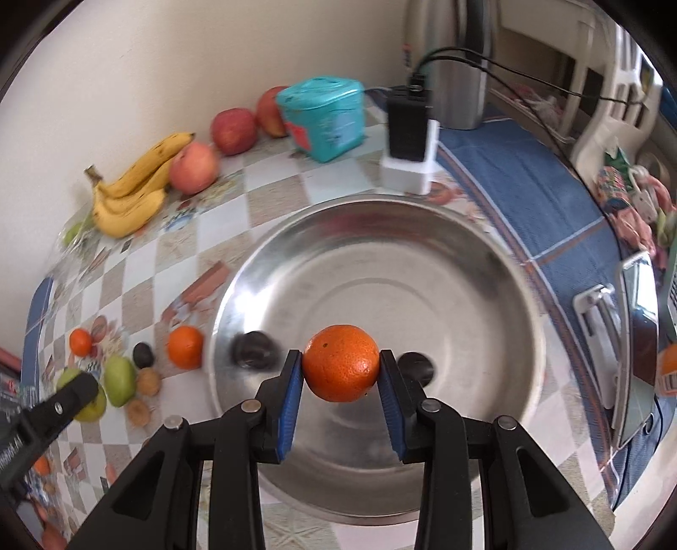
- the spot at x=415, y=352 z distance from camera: 6.3 in.
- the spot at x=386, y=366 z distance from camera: 3.9 in.
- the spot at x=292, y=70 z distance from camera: 11.8 in.
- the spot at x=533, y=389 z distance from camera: 4.6 in.
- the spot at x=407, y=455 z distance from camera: 2.4 in.
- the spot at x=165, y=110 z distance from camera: 10.8 in.
